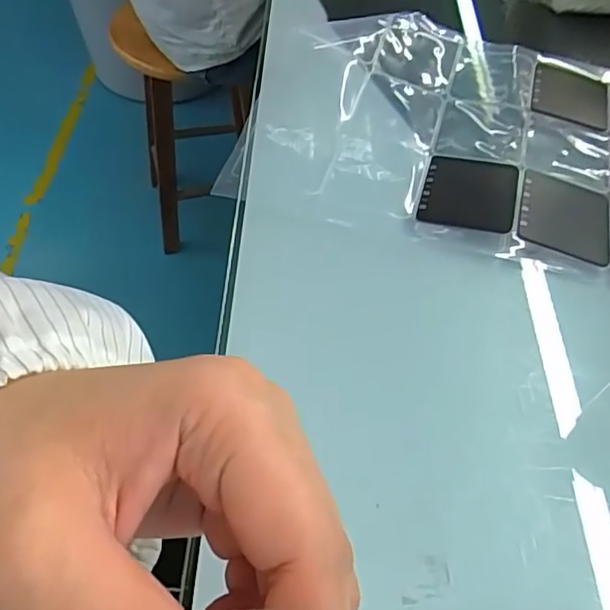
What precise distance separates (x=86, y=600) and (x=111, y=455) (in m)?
0.029

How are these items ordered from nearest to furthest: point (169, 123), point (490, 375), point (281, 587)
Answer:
point (281, 587), point (490, 375), point (169, 123)

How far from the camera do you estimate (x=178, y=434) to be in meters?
0.123

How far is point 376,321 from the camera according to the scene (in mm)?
338

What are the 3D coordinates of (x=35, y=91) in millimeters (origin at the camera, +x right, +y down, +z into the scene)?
(-776, -615, 1659)

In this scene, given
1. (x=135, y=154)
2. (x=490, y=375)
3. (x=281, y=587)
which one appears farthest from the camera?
(x=135, y=154)

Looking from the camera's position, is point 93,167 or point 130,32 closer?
point 130,32

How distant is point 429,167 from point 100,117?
155.2cm

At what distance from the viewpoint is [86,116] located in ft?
5.501

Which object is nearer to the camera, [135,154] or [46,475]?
[46,475]

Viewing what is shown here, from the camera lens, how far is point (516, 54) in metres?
0.403

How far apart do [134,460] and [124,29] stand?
952mm

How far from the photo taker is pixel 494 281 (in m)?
0.313

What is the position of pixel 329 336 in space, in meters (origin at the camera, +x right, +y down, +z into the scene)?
(0.015, 0.019, 0.346)

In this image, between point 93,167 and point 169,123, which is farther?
point 93,167

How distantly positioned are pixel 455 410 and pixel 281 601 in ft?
0.877

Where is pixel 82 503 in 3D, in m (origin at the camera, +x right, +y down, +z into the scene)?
(-0.046, 0.041, 0.119)

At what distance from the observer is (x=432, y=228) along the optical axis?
11.98 inches

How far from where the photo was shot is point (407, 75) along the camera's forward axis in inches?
14.95

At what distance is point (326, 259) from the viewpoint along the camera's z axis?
318 mm

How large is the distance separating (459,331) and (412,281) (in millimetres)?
43

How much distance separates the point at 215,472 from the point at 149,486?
1.7 centimetres

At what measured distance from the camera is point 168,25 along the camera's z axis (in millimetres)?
804
